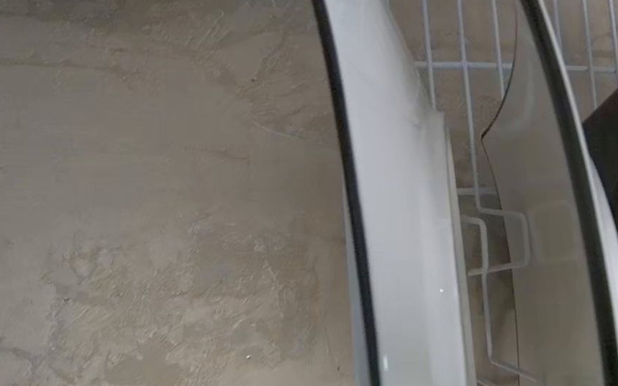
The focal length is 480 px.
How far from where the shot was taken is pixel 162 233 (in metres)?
0.302

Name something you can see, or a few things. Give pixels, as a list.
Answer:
- end white square plate [409, 267]

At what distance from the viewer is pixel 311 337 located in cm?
30.1

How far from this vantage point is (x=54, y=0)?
0.316 meters

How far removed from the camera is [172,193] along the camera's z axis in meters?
0.306

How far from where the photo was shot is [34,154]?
30.3cm

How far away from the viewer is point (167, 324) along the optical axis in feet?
0.967

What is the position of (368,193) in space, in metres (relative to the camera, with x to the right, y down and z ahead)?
(0.011, 0.000, 0.089)

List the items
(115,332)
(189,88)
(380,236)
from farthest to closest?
(189,88), (115,332), (380,236)

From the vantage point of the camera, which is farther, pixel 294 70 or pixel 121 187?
pixel 294 70

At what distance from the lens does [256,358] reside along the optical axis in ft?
0.971

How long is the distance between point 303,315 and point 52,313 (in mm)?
131

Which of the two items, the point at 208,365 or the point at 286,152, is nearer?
the point at 208,365

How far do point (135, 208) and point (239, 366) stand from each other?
103 millimetres

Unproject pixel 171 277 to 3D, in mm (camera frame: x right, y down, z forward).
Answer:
(-75, 47, 299)

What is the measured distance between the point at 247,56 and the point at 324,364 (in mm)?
185

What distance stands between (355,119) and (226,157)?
22.7 centimetres

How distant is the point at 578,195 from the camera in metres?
0.094
